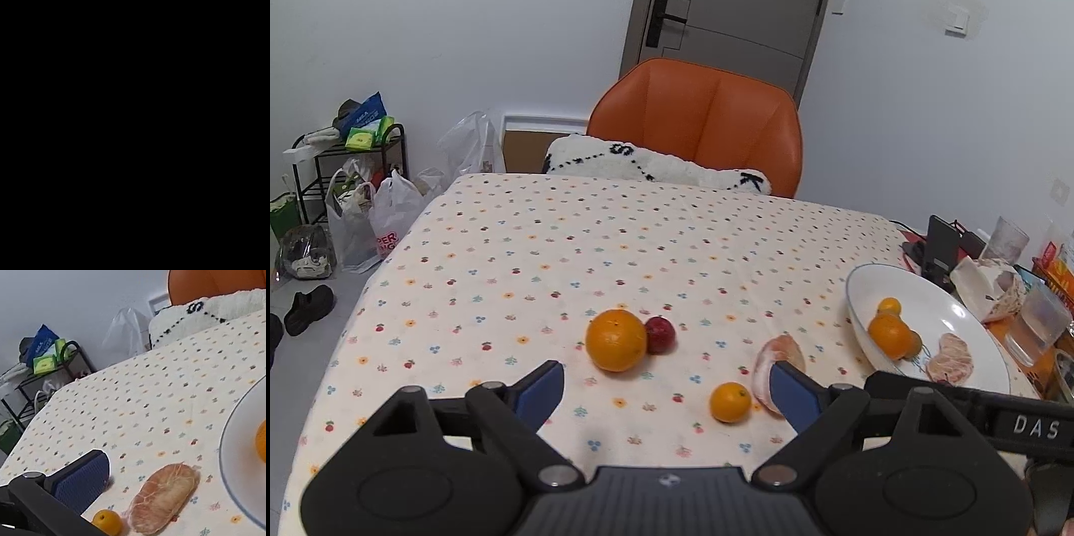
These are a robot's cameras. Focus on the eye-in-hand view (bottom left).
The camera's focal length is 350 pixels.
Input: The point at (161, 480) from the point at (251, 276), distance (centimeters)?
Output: roughly 67.5cm
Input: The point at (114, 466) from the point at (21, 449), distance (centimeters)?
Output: roughly 23.4cm
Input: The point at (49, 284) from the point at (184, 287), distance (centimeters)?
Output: roughly 128.2cm
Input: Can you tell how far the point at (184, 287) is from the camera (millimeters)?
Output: Roughly 855mm.
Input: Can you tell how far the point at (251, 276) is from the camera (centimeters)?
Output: Roughly 78.6cm from the viewpoint.
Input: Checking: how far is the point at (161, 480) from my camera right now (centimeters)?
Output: Its depth is about 29.0cm.
